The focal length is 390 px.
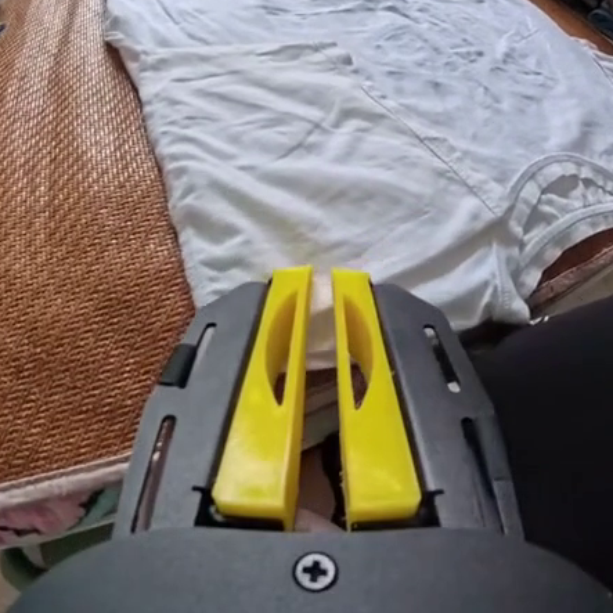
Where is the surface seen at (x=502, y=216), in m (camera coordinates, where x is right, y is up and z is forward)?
(0.314, 0.140, 0.566)

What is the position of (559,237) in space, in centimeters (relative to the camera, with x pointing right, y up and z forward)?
(44.9, 11.6, 59.8)

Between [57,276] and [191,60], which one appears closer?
[57,276]

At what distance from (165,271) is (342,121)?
0.383 meters

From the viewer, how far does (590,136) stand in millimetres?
729

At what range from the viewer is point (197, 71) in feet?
2.021

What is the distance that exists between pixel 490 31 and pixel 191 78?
91.2 cm

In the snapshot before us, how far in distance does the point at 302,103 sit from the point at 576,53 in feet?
3.536

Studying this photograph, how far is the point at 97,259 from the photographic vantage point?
1.514 feet

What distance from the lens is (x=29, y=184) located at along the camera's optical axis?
1.613 ft

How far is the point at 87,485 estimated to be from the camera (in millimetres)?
388

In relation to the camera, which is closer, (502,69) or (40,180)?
(40,180)

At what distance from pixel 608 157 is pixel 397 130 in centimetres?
57.8

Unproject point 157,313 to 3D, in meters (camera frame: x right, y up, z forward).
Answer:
(-0.180, -0.010, 0.453)

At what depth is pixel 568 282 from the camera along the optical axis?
596 mm

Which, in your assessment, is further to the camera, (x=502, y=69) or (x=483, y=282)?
(x=502, y=69)

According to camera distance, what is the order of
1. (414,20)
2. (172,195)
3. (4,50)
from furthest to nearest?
(414,20)
(4,50)
(172,195)

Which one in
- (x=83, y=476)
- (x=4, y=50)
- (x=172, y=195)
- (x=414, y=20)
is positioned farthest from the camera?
(x=414, y=20)

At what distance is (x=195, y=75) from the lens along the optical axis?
1.998ft

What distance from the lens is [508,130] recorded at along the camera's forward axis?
2.205 ft

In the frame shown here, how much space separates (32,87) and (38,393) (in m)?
0.600

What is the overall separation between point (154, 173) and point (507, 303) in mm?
542

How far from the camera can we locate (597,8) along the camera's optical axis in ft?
3.596
